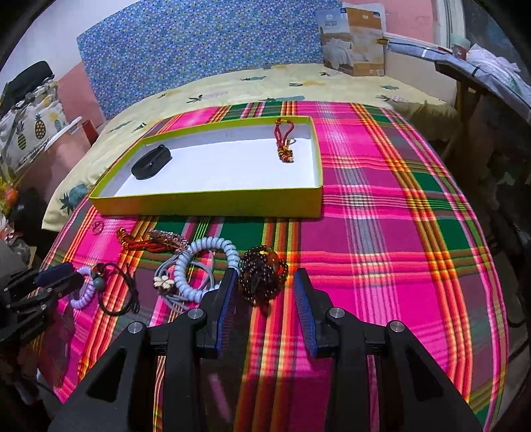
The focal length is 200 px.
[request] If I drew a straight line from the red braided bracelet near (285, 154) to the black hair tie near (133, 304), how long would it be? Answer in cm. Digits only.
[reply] 21.5
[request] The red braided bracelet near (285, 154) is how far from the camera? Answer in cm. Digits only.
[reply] 22.2
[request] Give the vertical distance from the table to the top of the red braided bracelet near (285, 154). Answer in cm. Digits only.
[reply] 1.7
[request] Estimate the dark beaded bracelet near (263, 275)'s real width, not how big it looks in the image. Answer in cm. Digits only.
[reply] 3.6
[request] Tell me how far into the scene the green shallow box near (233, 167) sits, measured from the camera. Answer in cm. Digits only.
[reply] 23.1
